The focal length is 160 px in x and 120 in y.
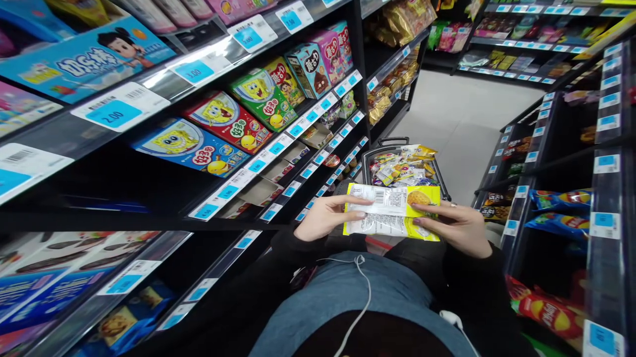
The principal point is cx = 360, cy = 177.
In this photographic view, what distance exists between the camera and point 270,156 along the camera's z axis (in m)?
0.429

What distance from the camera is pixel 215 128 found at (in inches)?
12.16

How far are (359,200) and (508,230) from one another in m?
0.756

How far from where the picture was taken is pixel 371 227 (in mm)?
221

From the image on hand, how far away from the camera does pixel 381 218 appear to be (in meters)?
0.225

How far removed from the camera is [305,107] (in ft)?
1.539

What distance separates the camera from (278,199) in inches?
23.36

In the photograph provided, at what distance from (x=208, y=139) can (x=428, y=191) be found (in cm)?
42.2

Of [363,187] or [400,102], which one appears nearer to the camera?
[363,187]

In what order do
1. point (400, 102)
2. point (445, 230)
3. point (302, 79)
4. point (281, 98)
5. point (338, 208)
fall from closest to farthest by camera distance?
point (445, 230)
point (338, 208)
point (281, 98)
point (302, 79)
point (400, 102)

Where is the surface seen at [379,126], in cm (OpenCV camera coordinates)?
(16.2, -58.5, 138.9)

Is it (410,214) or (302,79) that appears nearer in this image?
(410,214)

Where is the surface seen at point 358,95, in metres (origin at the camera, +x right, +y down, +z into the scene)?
(-0.007, -0.459, 0.673)

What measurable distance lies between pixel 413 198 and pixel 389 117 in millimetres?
1470

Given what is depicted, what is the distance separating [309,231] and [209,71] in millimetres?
351

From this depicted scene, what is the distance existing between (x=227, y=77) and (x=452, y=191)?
1.334m

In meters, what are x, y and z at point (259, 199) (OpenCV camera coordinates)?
(-0.366, 0.105, 0.575)

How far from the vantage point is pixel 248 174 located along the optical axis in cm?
40.5

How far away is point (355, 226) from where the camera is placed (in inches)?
9.06

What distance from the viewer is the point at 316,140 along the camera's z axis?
27.22 inches

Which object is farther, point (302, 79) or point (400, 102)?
point (400, 102)

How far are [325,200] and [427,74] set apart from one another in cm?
228.9

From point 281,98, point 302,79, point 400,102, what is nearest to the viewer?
point 281,98
